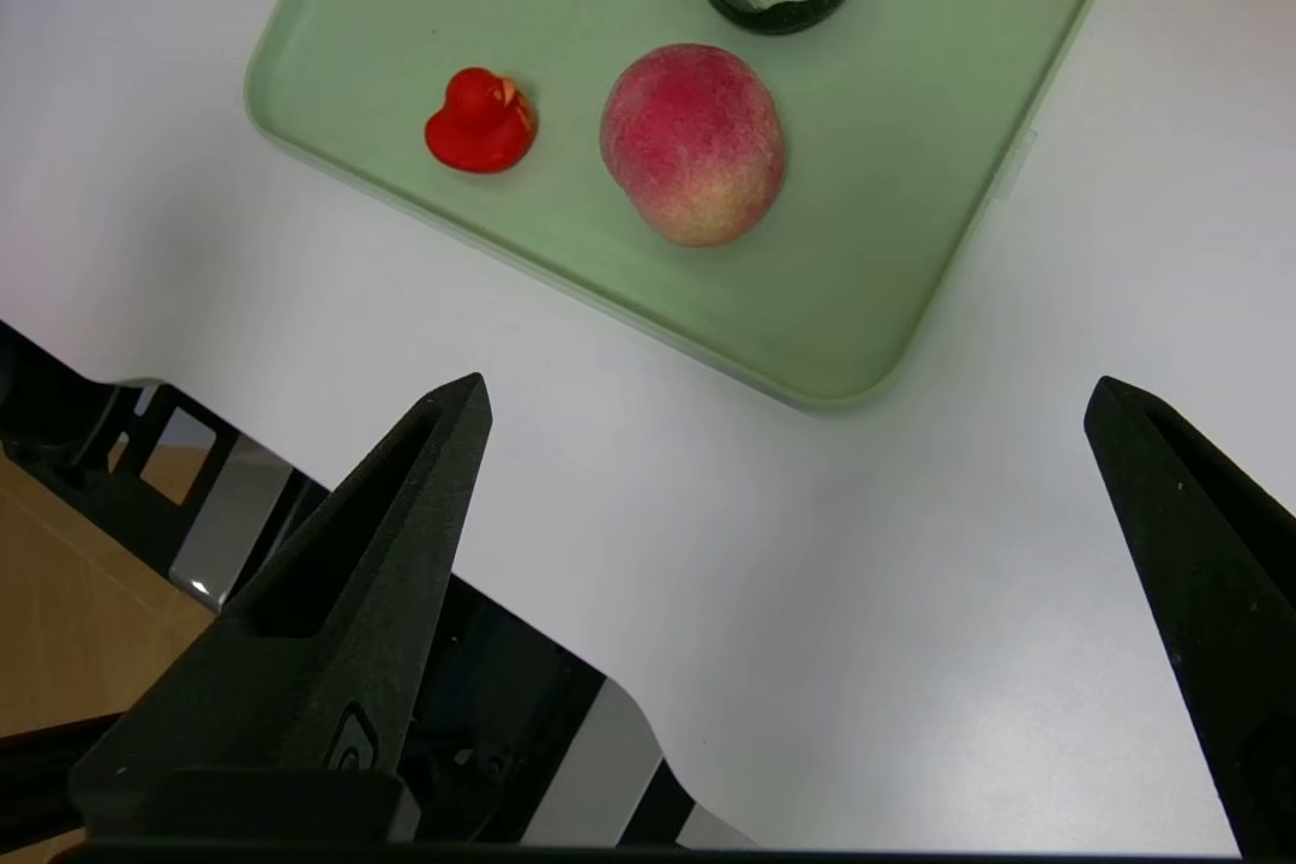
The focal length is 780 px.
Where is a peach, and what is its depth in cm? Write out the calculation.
Pixel: (693, 148)
Edges: (635, 61), (756, 222)
Span in the image = sqrt((756 - 635)^2 + (222 - 61)^2) = 201 px
Actual span ≈ 7.5 cm
Distance = focal length * actual span / span in the image = 780 * 7.5 / 201 = 29.1 cm
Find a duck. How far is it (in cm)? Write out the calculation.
Pixel: (479, 130)
Edges: (459, 169), (509, 78)
Span in the image = sqrt((509 - 459)^2 + (169 - 78)^2) = 104 px
Actual span ≈ 4.7 cm
Distance = focal length * actual span / span in the image = 780 * 4.7 / 104 = 35.2 cm
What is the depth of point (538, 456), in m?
0.36
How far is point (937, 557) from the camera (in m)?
0.31
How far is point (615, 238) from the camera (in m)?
0.36
